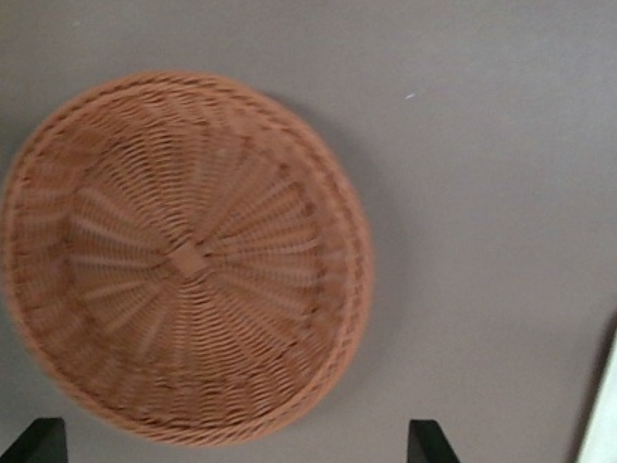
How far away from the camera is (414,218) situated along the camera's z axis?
18.03 inches

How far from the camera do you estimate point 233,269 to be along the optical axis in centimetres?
46.2

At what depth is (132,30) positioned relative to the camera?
1.463 feet

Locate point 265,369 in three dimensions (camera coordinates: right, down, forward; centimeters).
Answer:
(-3.7, 11.6, 48.3)

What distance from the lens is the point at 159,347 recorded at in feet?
1.62

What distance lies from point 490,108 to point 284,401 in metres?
0.27

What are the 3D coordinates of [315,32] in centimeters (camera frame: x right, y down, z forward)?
(0.5, -14.8, 43.4)

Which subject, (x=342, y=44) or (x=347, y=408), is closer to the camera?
(x=342, y=44)

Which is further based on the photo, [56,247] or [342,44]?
[56,247]

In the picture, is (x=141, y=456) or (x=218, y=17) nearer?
(x=218, y=17)

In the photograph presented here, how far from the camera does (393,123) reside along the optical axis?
44.3cm

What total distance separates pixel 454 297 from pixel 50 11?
39.3 cm

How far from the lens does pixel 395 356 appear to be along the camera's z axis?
1.592ft

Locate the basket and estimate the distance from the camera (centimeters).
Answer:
[184,256], 46.5 centimeters

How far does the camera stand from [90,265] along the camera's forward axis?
482 mm

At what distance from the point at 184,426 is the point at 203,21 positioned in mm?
321

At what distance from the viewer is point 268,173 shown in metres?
0.45

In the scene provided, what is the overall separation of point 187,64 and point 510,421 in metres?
0.39
